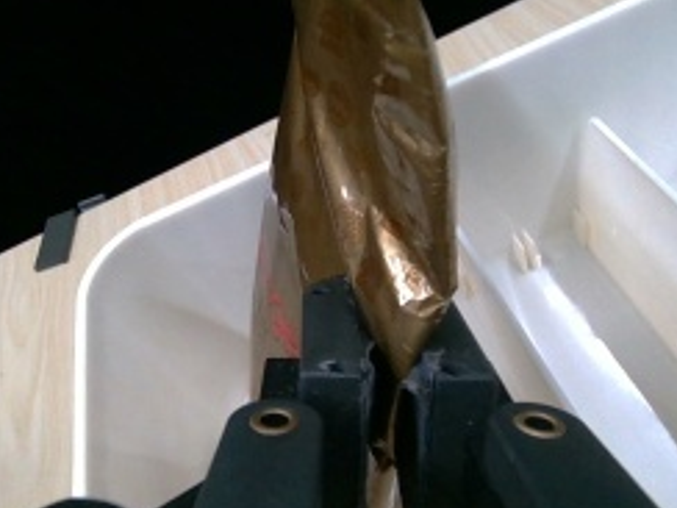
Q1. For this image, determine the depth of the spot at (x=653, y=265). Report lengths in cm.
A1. Around 19.9 cm.

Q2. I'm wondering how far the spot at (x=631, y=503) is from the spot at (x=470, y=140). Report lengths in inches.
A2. Estimated: 6.4 in.

